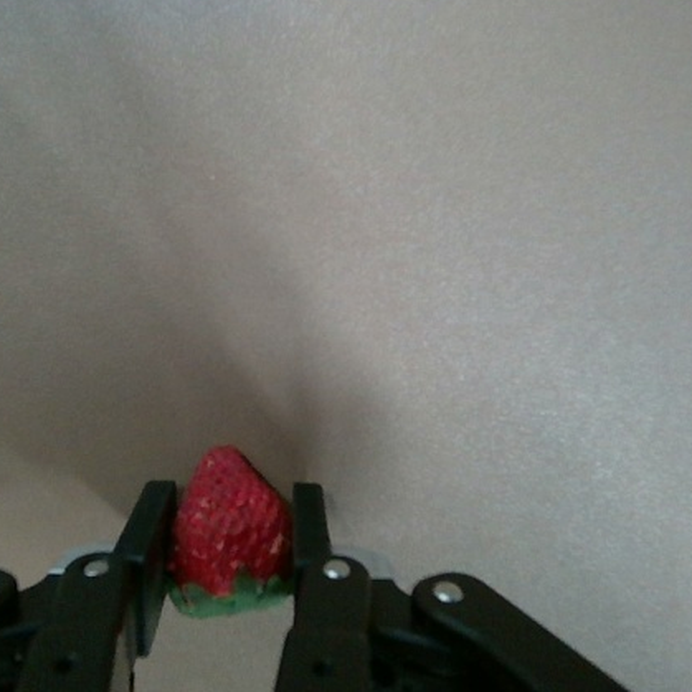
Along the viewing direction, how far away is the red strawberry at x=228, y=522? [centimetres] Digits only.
13.7
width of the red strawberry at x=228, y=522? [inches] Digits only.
1.0
